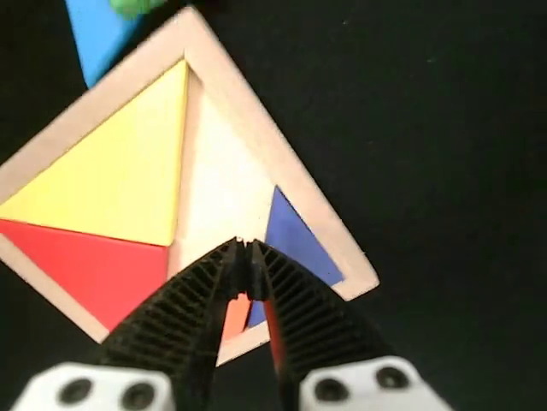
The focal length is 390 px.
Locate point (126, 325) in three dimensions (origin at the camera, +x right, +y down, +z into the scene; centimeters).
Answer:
(-3.3, 3.0, 9.1)

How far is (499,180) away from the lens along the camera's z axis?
15.9 cm

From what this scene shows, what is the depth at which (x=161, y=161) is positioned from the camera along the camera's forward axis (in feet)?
0.493

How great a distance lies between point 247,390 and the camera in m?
0.206

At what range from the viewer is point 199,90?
0.467 ft

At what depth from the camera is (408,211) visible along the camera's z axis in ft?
0.541

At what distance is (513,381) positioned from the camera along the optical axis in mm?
204

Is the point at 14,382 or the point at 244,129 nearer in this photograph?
the point at 244,129

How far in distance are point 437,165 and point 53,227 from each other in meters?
0.159

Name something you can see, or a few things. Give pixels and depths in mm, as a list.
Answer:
- yellow triangle [111, 184]: 154 mm
- blue triangle [295, 240]: 167 mm

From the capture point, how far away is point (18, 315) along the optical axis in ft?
0.607

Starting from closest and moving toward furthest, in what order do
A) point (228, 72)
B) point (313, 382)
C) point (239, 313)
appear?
1. point (313, 382)
2. point (228, 72)
3. point (239, 313)

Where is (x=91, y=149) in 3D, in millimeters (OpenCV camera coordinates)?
(-68, -19, 149)

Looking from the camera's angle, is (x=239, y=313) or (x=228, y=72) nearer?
(x=228, y=72)

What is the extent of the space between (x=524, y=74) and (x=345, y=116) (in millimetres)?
66

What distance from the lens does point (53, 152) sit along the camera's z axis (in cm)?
15.0

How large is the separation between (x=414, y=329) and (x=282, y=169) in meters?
0.106

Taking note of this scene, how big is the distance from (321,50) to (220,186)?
0.211 ft
